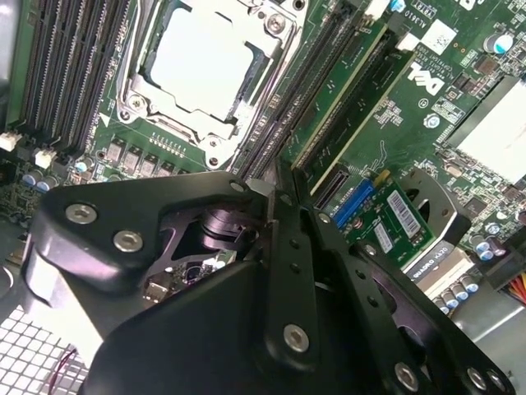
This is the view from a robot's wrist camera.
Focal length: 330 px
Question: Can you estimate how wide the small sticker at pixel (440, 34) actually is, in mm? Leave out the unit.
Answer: 13

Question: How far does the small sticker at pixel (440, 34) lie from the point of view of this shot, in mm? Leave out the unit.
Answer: 156

